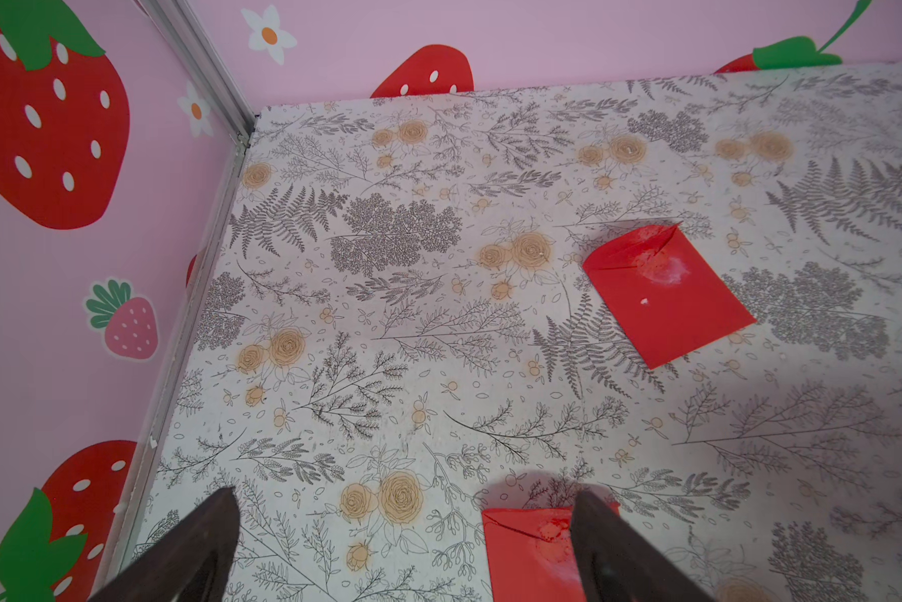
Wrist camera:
[request] Give the lateral move that would center the gripper on the red envelope at (672, 303).
(1) right by 23.9 cm (2) left by 23.9 cm
[reply] (1)
[request] Tell me whether the jaws would still fall short of the red envelope at (672, 303) once pushed 10 cm along their axis.
(1) Yes (2) No
[reply] (1)
